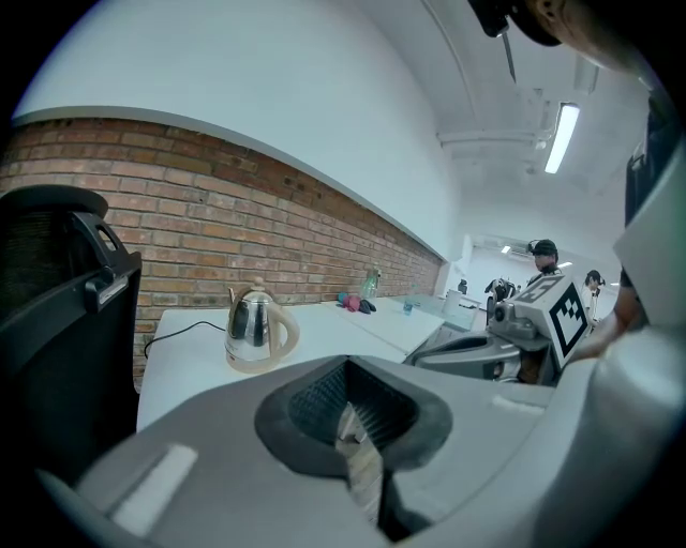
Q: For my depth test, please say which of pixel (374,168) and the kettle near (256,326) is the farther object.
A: Pixel (374,168)
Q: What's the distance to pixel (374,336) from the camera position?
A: 0.721 m
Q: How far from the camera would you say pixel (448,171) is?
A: 2.098 m
